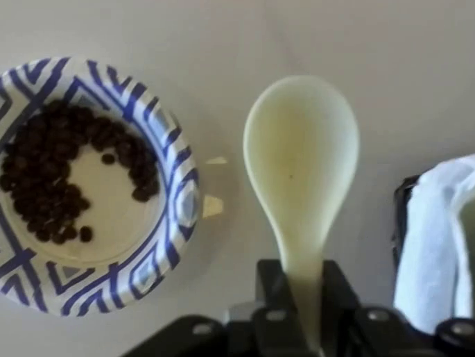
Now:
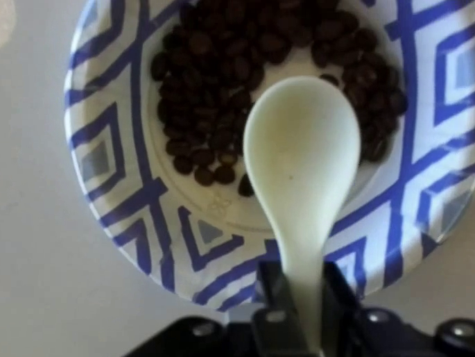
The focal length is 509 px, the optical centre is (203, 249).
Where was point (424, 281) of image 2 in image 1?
[222, 258]
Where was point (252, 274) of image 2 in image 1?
[98, 286]
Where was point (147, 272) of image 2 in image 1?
[27, 305]
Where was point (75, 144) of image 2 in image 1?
out of view
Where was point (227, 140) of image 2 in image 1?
[62, 212]
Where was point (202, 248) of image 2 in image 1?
[64, 281]
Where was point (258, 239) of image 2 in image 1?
[103, 266]
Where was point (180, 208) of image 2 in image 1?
[48, 262]
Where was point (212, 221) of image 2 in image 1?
[72, 264]
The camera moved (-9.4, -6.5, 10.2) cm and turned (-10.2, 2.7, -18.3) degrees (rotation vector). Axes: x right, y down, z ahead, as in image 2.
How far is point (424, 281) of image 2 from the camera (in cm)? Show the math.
Match in image 1: (222, 258)
Lens distortion: small
With the camera's turn undone = (222, 258) rotated by (10.2, -2.7, 18.3) degrees = (209, 170)
Parallax in x = 209 − 424 = -215 px
Pixels from centre = 209 − 203 = 6 px
Depth = (focal length × move right − pixels from centre × move ahead) / parallax = (509 × (-9.4) − 6 × 10.2) / (-215) = (-4784.6 − 61.2) / (-215) = -4845.8 / (-215) = 22.5 cm
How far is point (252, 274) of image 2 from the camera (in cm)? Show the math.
Match in image 1: (98, 286)
Lens distortion: small
With the camera's turn undone = (98, 286) rotated by (10.2, -2.7, 18.3) degrees = (80, 157)
Parallax in x = 80 − 252 = -172 px
Pixels from centre = 80 − 203 = -123 px
Depth = (focal length × move right − pixels from centre × move ahead) / parallax = (509 × (-9.4) − (-123) × 10.2) / (-172) = (-4784.6 − (-1254.6)) / (-172) = -3530 / (-172) = 20.5 cm
